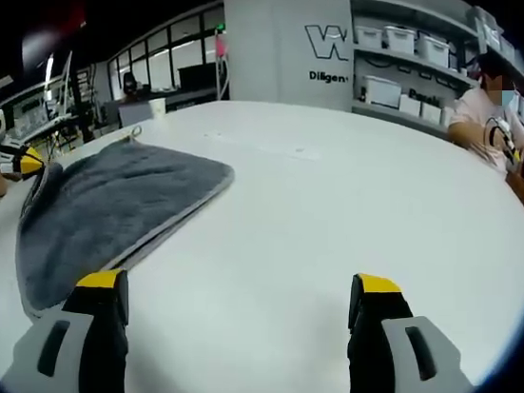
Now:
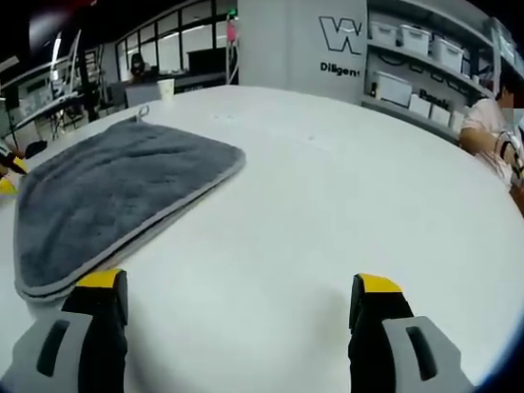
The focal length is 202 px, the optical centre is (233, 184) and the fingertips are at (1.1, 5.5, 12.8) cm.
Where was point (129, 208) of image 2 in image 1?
[125, 227]
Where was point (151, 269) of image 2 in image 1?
[150, 282]
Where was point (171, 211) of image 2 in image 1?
[165, 228]
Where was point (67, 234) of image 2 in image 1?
[67, 253]
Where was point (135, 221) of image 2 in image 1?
[131, 239]
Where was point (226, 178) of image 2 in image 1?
[216, 194]
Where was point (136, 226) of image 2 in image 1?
[132, 244]
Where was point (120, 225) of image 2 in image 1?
[117, 243]
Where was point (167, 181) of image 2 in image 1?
[161, 200]
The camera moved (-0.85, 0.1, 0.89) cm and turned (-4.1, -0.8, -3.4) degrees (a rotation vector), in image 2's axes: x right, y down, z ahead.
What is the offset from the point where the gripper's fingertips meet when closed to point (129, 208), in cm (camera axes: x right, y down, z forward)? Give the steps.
Match in image 1: (125, 227)
Lens distortion: too large to triangulate
Depth by eye: about 18.1 cm
Right of the camera: about -10.4 cm
Down from the camera: about 2.4 cm
Offset = (right, down, depth) - fingertips = (-10.4, 2.4, 18.1) - (1.1, 5.5, 12.8) = (-11.5, -3.1, 5.3) cm
Is that point where the fingertips would close? no
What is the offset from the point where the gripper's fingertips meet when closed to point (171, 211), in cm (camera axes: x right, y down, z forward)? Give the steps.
Match in image 1: (165, 228)
Lens distortion: small
With the camera's turn undone = (165, 228) rotated by (4.1, 0.8, 3.4) degrees = (167, 209)
Disparity in x = 167 - 171 = -4 px, too small to triangulate
Depth by eye: about 18.4 cm
Right of the camera: about -5.9 cm
Down from the camera: about 2.5 cm
Offset = (right, down, depth) - fingertips = (-5.9, 2.5, 18.4) - (1.1, 5.5, 12.8) = (-7.0, -3.0, 5.6) cm
Is that point where the fingertips would close? no
